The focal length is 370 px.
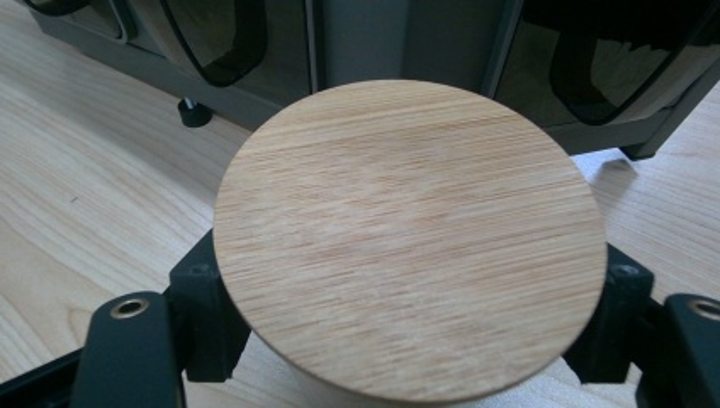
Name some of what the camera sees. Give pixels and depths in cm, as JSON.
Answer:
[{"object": "round wooden lid", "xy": [410, 233], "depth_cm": 5.9}]

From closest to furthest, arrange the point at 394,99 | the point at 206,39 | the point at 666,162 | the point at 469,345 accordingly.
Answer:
the point at 469,345, the point at 394,99, the point at 206,39, the point at 666,162

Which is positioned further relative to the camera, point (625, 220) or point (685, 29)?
point (625, 220)

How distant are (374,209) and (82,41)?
9.53 inches

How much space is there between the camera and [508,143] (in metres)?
0.069

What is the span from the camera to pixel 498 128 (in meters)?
0.071

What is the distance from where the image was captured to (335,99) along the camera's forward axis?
75 millimetres

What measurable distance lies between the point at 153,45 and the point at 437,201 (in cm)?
17.1

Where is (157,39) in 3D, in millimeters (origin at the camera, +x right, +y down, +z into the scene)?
(-64, -53, 117)

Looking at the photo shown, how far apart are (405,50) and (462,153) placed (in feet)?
0.162

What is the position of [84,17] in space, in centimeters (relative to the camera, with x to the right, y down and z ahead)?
(-13.5, -9.2, 18.0)

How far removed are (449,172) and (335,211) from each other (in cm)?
2.2

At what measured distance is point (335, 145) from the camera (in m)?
0.069

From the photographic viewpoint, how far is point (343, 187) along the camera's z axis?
0.063m

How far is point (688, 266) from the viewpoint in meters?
0.148

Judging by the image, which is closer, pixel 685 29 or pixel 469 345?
pixel 469 345

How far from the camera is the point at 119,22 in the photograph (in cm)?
16.4

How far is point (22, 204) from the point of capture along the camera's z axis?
17.2 centimetres
